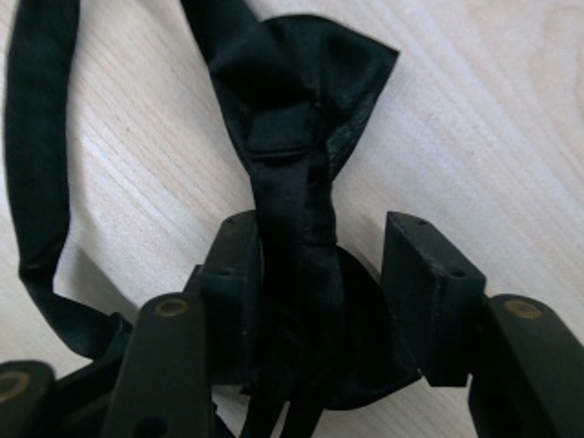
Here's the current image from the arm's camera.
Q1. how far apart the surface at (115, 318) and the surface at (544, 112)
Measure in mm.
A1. 136

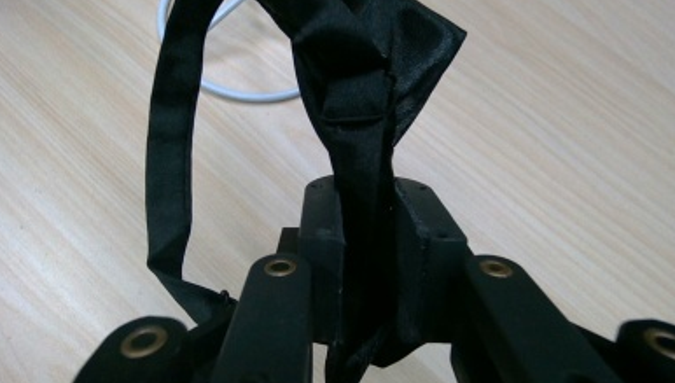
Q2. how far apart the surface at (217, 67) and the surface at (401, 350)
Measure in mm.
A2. 225

